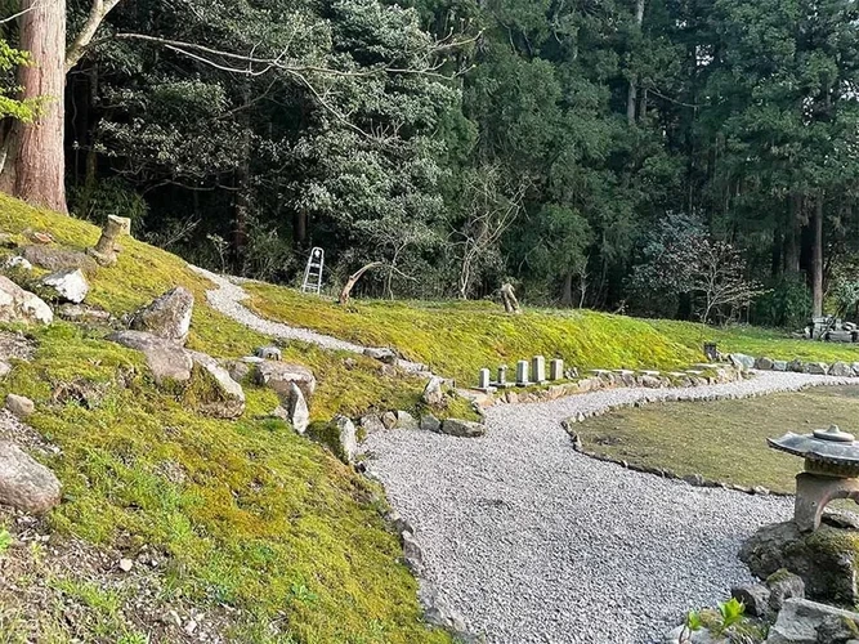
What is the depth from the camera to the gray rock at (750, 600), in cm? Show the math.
Opposite edges: (730, 595), (770, 595)
Real span parallel to the image plane ~ 21.6 cm
Span in pixels = 770 - 730 = 40 px
Focal length ~ 630 px
Distance = focal length * real span / span in pixels = 630 * 21.6 / 40 = 340.2 cm
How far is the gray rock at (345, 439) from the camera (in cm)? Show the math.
Opposite edges: (342, 415), (351, 464)
Real span parallel to the image plane ~ 38.4 cm
Span in pixels = sqrt((351 - 342)**2 + (464 - 415)**2) = 50 px
Distance = focal length * real span / span in pixels = 630 * 38.4 / 50 = 483.8 cm
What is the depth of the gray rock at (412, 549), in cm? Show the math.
Opposite edges: (407, 530), (417, 575)
Real span parallel to the image plane ~ 25.9 cm
Span in pixels = sqrt((417 - 407)**2 + (575 - 530)**2) = 46 px
Distance = focal length * real span / span in pixels = 630 * 25.9 / 46 = 354.7 cm
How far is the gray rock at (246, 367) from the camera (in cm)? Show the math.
Opposite edges: (224, 363), (263, 360)
Real span parallel to the image plane ~ 33.3 cm
Span in pixels = sqrt((263 - 224)**2 + (363 - 360)**2) = 39 px
Distance = focal length * real span / span in pixels = 630 * 33.3 / 39 = 537.9 cm
